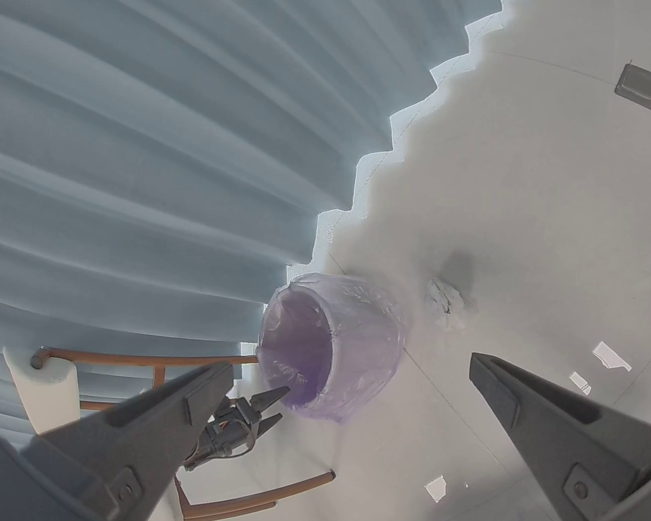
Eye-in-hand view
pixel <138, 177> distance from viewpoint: 0.444 m.
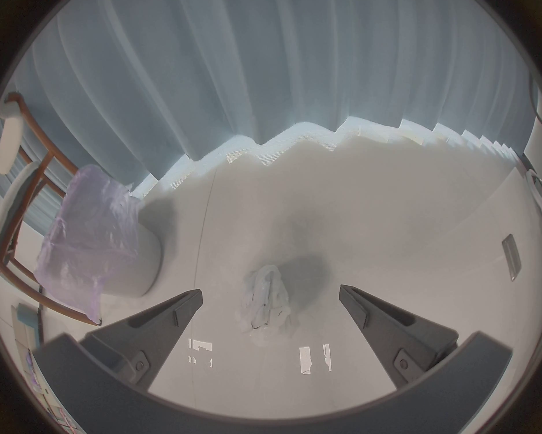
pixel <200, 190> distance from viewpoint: 0.371 m.
